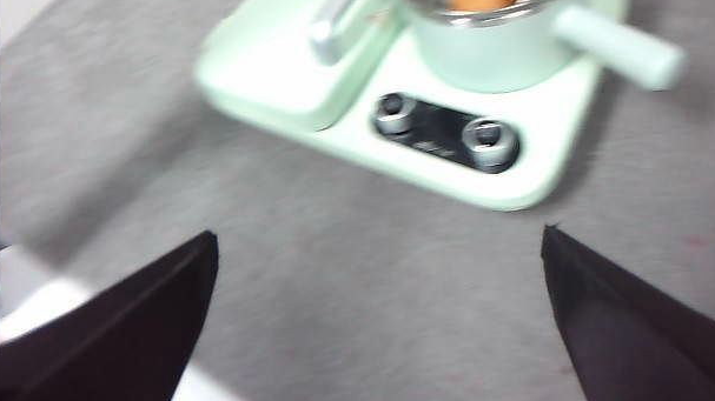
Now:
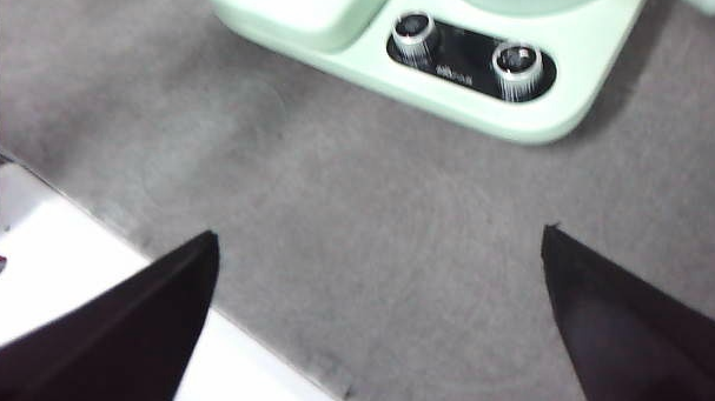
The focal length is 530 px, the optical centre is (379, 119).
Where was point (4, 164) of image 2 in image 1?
[2, 248]
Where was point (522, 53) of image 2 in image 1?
[493, 127]
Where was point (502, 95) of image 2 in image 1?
[479, 166]
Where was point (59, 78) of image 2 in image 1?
[55, 163]
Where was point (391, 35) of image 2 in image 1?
[373, 114]
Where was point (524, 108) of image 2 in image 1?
[500, 177]
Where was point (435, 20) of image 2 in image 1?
[413, 99]
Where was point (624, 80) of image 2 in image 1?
[588, 146]
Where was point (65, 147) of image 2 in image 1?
[61, 232]
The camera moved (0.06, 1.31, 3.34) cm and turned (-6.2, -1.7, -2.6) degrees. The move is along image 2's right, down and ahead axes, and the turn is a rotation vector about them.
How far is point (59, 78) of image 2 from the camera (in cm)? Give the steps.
In image 1: (55, 163)
Lens distortion: small
With the camera's turn undone = (55, 163) rotated by (6.2, 1.7, 2.6) degrees = (76, 91)
Disparity in x = 76 - 59 = 17 px
Pixels from centre = 76 - 379 = -303 px
Depth = (focal length · move right - pixels from centre · move ahead) / disparity = (530 · 0.06 - (-303) · 3.34) / 17 = (31.8 - (-1012.02)) / 17 = 1043.82 / 17 = 61.4 cm
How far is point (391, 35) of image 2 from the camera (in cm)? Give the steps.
In image 1: (373, 114)
Lens distortion: small
With the camera's turn undone = (373, 114) rotated by (6.2, 1.7, 2.6) degrees = (390, 56)
Disparity in y = 56 - 35 = 21 px
Pixels from centre = 56 - 119 = -63 px
Depth = (focal length · move down - pixels from centre · move ahead) / disparity = (530 · 1.31 - (-63) · 3.34) / 21 = (694.3 - (-210.42)) / 21 = 904.72 / 21 = 43.1 cm
